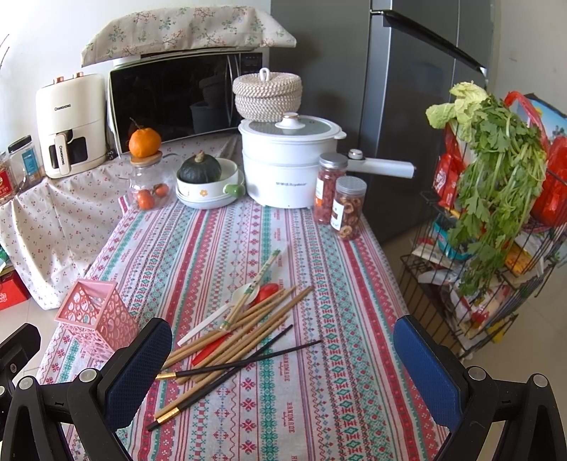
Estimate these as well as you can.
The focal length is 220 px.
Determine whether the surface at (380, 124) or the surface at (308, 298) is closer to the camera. the surface at (308, 298)
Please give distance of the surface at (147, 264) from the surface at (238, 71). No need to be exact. 23 inches
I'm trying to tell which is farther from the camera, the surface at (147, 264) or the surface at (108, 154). the surface at (108, 154)
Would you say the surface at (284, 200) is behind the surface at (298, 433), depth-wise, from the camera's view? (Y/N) Y
